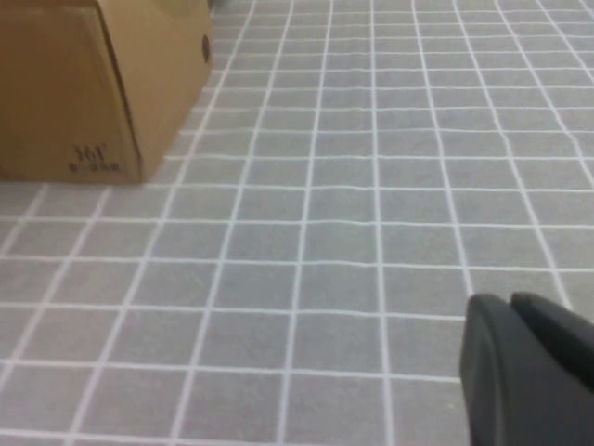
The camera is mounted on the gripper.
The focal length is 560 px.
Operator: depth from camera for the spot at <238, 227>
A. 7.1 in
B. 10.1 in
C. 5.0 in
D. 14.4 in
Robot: D
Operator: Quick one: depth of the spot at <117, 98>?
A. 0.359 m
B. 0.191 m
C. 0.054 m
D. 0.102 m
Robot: A
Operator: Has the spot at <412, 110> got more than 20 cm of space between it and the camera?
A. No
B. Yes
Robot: B
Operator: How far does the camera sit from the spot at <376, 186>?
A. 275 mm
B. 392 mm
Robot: B
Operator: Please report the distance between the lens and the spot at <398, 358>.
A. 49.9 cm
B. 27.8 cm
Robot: B
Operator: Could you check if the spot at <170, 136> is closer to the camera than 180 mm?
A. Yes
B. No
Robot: B
